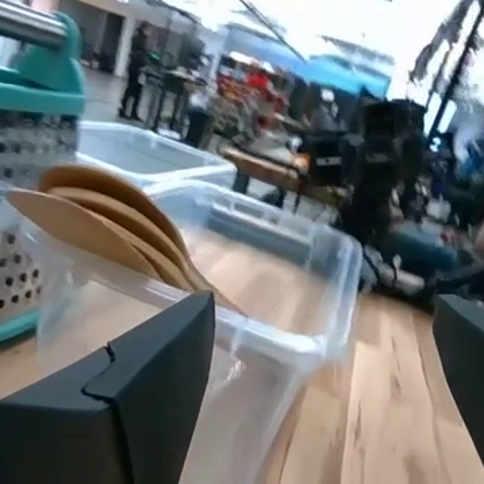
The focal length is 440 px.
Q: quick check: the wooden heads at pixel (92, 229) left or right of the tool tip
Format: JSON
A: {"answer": "left"}
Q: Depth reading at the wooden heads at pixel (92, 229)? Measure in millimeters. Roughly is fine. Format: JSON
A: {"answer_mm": 203}
